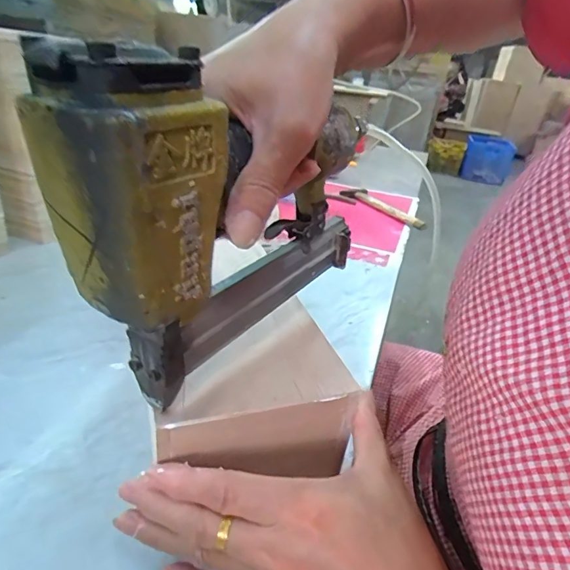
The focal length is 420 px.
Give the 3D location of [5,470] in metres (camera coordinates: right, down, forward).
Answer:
(-0.190, 0.127, 0.287)

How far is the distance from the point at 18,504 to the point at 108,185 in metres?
0.242

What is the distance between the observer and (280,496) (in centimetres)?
21.2

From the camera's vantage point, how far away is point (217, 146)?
164 mm

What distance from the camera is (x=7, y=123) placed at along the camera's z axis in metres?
0.530

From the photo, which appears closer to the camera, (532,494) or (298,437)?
(532,494)

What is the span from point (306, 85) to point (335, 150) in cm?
6.5

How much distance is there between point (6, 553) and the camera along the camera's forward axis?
23.9 centimetres

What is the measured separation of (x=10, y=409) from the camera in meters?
0.332

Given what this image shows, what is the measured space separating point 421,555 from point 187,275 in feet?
0.584

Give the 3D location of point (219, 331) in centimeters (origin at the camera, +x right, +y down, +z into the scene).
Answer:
(-3.8, 2.6, 24.0)

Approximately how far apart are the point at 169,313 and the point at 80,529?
17.6cm

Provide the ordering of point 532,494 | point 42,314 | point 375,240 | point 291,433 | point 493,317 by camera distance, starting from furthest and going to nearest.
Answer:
point 375,240 > point 42,314 > point 291,433 > point 493,317 > point 532,494

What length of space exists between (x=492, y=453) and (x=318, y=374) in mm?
129

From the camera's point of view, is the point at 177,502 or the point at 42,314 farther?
the point at 42,314

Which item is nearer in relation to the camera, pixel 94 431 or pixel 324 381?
pixel 324 381

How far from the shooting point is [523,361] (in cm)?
15.2

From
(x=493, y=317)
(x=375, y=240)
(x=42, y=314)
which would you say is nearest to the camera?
(x=493, y=317)

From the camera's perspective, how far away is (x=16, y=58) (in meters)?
0.484

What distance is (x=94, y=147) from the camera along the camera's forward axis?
0.133m

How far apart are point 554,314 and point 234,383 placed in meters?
0.176

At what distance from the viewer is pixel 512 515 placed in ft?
0.463

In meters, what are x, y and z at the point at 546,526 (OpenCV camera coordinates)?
(0.081, 0.075, 0.130)
